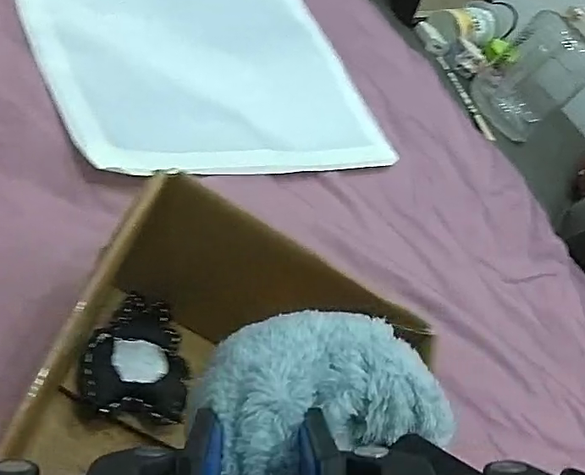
What's the distance to the blue-grey plush toy at (328, 371) from the camera position? 15.2 centimeters.
Please compare the point at (228, 361) and the point at (401, 247) and say which is nearer to the camera. The point at (228, 361).
is the point at (525, 190) nearer to camera compared to the point at (299, 407) No.
the depth at the point at (360, 9)? 67.9 centimeters.
Is the gap between the camera and the point at (381, 179) smaller than 82 centimeters? Yes.
Work out how far the point at (504, 76) is from the camera's viewpoint. 81.1 centimeters.
